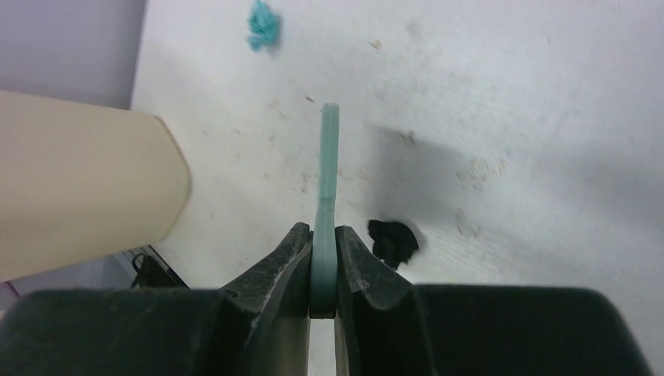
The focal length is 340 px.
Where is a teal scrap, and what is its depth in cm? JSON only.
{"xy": [261, 23], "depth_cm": 38.3}
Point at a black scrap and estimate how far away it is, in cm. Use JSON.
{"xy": [394, 242], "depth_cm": 32.1}
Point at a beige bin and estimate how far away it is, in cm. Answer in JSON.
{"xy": [79, 189], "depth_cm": 39.3}
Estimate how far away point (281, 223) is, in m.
0.412
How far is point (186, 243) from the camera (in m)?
0.537
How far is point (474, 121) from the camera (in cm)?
27.7
